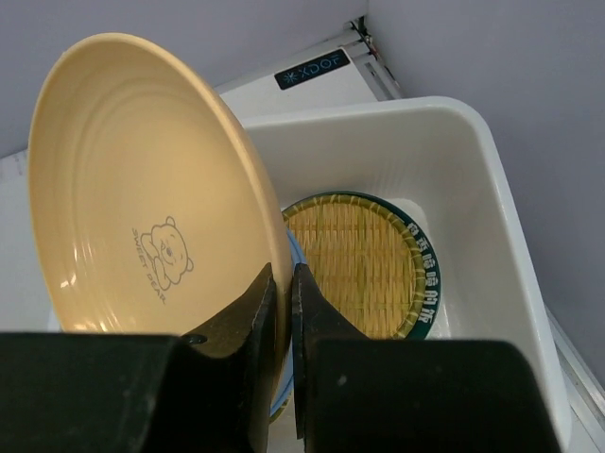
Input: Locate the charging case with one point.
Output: not visible
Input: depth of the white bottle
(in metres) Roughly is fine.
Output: not in this picture
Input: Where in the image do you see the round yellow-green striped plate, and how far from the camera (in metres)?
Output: (x=354, y=264), 0.38 m
